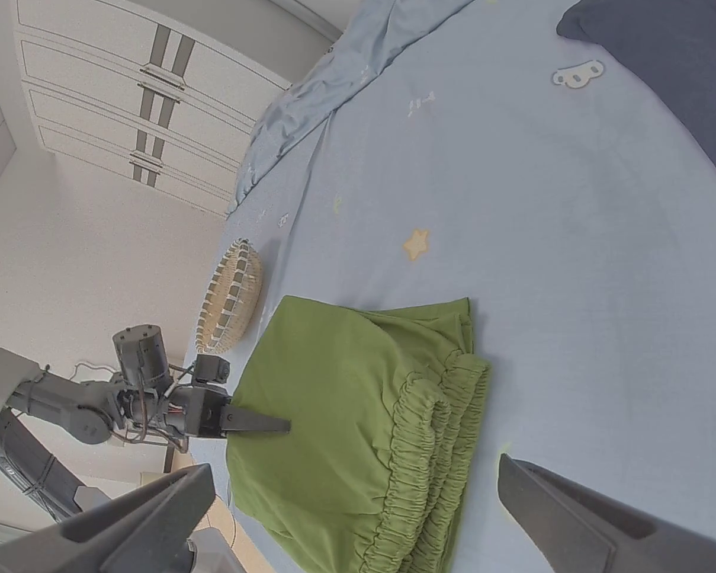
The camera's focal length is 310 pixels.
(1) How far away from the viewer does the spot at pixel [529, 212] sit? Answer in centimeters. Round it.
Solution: 23cm.
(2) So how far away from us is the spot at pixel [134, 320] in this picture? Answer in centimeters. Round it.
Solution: 269cm.
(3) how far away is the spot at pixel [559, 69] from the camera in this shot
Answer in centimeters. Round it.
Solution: 24cm.
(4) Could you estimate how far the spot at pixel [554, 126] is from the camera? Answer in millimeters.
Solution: 234mm.
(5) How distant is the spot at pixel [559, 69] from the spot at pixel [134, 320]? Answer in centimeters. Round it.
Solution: 354cm.
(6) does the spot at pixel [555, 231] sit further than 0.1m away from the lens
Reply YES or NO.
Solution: YES.
